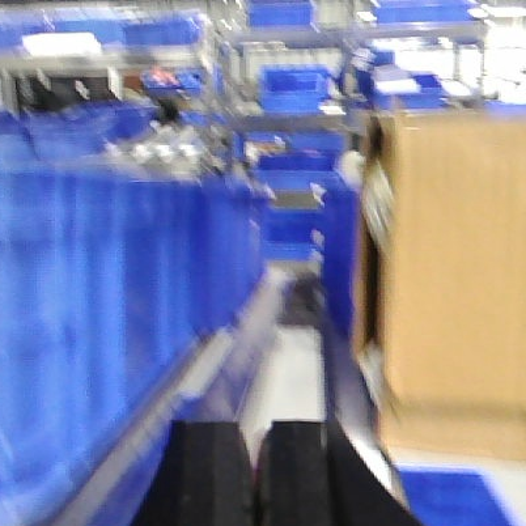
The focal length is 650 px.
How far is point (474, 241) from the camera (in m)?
0.338
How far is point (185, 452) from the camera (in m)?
0.104
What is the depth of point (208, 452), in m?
0.104
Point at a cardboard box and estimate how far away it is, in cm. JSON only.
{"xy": [513, 291], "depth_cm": 33.7}
